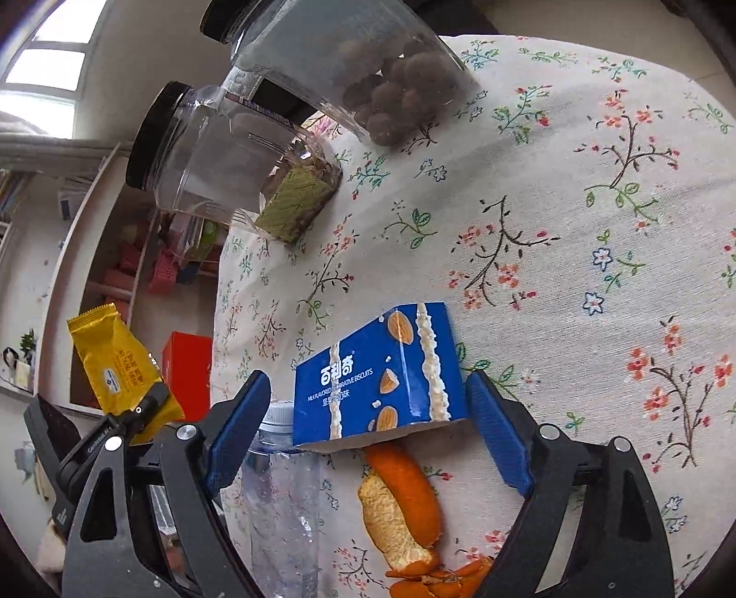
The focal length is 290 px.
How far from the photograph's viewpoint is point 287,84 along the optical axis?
0.129m

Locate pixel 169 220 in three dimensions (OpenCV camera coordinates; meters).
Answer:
(-0.795, -0.316, 0.912)

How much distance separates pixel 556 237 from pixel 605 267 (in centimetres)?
2.5

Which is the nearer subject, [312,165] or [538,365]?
[538,365]

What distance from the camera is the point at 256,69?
0.378 feet

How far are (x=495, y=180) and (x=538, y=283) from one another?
5.6cm

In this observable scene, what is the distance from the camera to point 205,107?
0.448ft

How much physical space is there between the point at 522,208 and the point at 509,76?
10.0cm

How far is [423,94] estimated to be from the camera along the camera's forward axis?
0.143 meters

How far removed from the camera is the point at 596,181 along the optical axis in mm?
85

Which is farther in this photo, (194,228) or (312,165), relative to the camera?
(194,228)

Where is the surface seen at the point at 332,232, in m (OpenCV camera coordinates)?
(-0.026, -0.050, 0.208)

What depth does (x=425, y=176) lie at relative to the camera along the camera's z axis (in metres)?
0.152

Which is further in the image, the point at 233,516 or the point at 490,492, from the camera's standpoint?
the point at 233,516

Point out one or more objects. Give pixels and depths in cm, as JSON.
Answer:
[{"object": "bench", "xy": [577, 206], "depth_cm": 9.2}, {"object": "plastic bottle", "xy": [281, 497], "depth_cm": 18.1}, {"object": "blue biscuit box", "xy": [380, 377], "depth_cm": 11.8}]

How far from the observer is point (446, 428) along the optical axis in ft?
0.384

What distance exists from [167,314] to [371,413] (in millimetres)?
1373

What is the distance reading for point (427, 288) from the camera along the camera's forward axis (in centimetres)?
14.1
